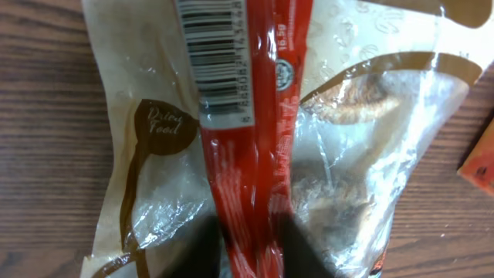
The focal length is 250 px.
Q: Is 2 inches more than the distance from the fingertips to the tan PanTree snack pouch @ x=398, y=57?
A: No
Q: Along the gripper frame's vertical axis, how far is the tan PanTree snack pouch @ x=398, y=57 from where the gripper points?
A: Up 2.3 inches
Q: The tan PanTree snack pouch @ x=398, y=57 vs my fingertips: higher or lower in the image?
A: Higher
